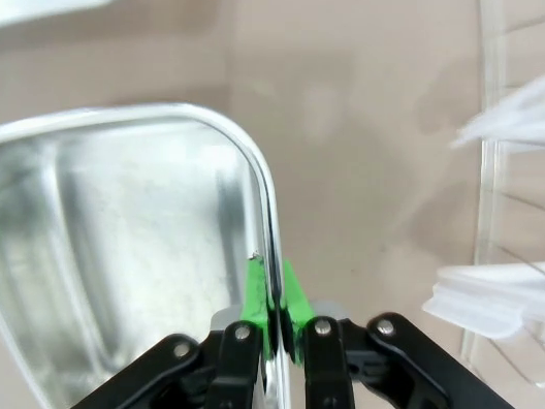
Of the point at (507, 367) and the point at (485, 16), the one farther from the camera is the point at (507, 367).
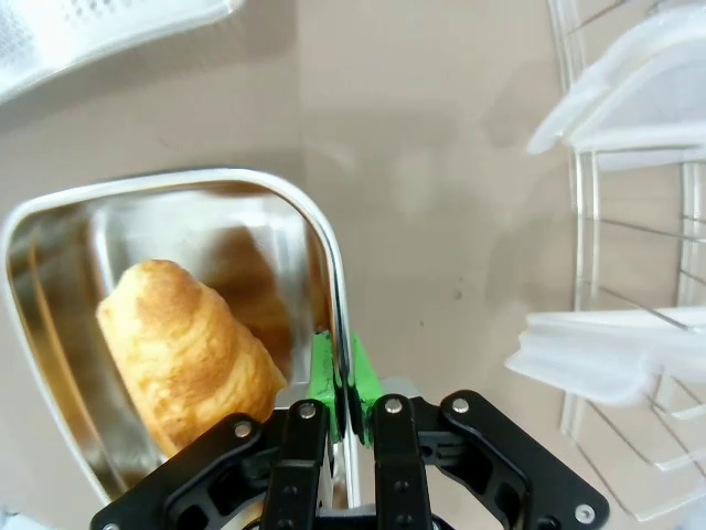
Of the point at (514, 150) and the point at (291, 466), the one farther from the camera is the point at (514, 150).
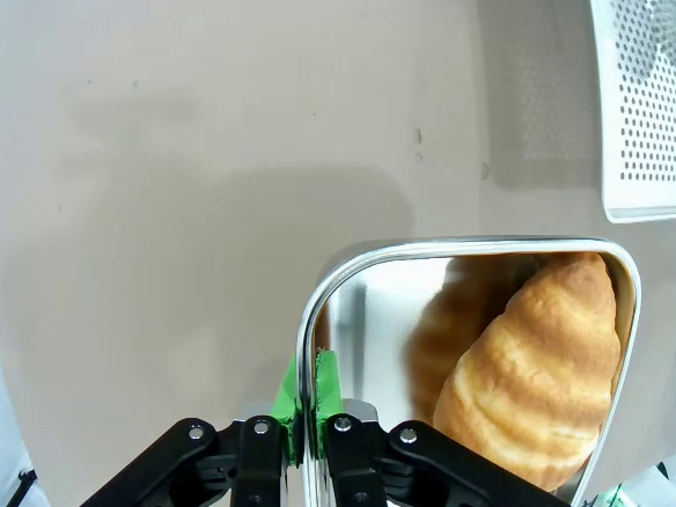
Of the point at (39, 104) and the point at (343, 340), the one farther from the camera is the point at (39, 104).
